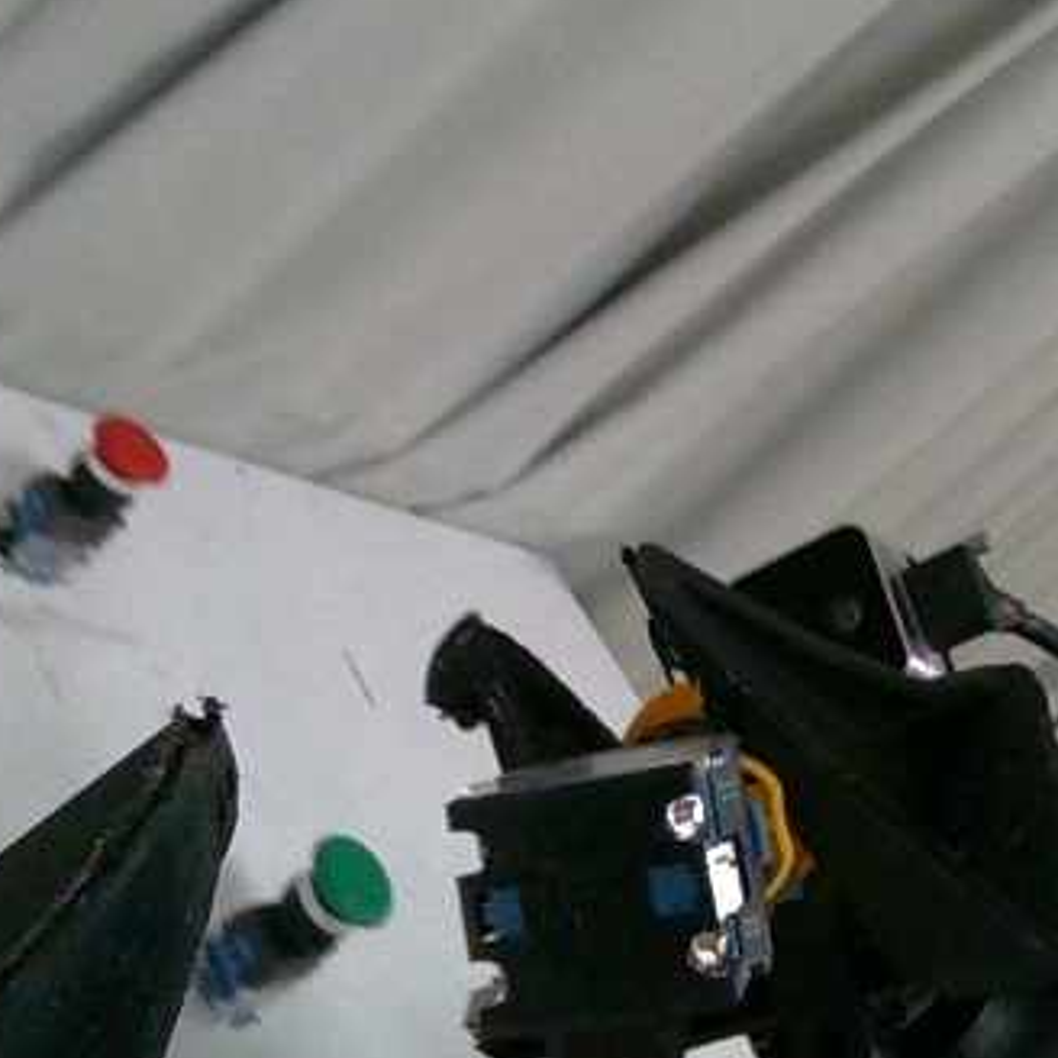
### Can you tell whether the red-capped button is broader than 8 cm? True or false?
false

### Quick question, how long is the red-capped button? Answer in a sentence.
I make the red-capped button about 8.2 cm.

